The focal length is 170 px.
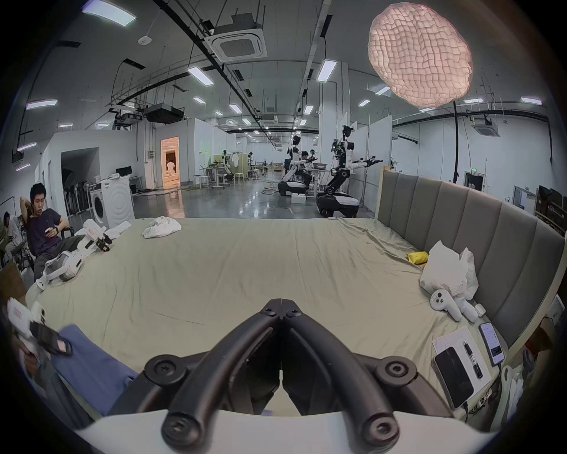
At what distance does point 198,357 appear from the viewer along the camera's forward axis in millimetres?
54

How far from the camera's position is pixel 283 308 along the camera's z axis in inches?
3.61

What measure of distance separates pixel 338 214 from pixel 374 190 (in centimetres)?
96.8

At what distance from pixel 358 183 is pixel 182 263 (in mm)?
3765

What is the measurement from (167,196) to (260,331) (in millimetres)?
5749

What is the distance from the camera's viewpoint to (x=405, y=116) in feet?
16.312

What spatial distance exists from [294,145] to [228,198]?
82.59 inches

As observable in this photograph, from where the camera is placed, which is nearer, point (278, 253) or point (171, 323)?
point (171, 323)

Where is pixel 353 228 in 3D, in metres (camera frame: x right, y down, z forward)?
(0.394, 0.007, 0.905)

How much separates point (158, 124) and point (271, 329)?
8563 millimetres

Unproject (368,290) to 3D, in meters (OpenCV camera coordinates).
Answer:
(0.254, 0.190, 0.438)

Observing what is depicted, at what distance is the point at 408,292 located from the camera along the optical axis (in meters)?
0.411

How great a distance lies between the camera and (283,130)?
6326 mm

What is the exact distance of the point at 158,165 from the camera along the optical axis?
18.199ft

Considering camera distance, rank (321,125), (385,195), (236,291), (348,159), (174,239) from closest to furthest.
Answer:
(236,291), (174,239), (385,195), (348,159), (321,125)

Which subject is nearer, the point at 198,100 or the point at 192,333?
the point at 192,333

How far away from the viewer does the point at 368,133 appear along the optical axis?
276.3 cm

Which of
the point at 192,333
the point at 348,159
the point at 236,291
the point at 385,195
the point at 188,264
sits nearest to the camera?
the point at 192,333

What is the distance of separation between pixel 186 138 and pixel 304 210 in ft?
19.652

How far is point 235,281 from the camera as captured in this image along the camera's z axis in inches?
18.79

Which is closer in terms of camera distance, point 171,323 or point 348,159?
point 171,323

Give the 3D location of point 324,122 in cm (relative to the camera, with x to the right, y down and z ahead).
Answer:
(140.9, -358.7, 492.0)

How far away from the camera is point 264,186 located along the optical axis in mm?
5470
